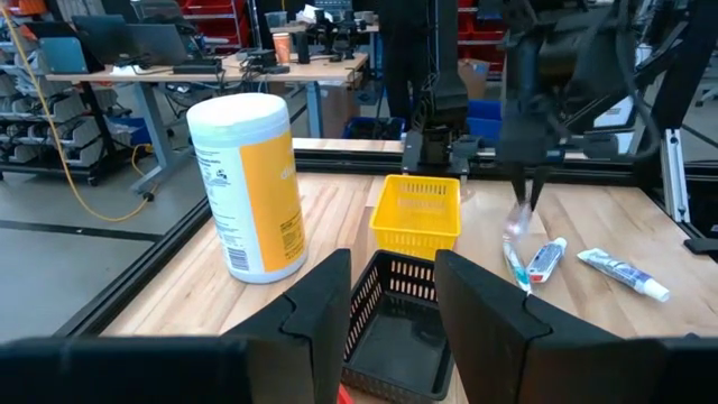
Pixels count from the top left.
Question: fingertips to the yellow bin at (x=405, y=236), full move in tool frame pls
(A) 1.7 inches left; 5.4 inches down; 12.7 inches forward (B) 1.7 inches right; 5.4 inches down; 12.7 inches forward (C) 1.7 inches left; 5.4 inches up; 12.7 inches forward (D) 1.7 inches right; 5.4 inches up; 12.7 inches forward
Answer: B

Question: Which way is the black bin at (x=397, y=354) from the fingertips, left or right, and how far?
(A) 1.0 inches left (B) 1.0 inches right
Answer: B

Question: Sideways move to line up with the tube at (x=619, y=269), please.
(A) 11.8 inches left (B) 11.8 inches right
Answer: B

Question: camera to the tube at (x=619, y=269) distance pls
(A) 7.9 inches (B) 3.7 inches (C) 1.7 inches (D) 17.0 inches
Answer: D

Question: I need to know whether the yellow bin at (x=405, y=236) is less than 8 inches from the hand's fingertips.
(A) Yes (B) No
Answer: B

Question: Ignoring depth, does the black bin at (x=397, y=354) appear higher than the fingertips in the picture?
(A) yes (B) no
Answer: B

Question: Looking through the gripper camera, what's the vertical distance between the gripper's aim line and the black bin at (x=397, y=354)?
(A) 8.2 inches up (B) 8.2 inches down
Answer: B

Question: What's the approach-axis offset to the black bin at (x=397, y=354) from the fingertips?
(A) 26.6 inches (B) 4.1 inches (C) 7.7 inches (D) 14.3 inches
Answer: C

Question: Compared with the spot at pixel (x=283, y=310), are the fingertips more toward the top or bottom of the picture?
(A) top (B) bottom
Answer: A

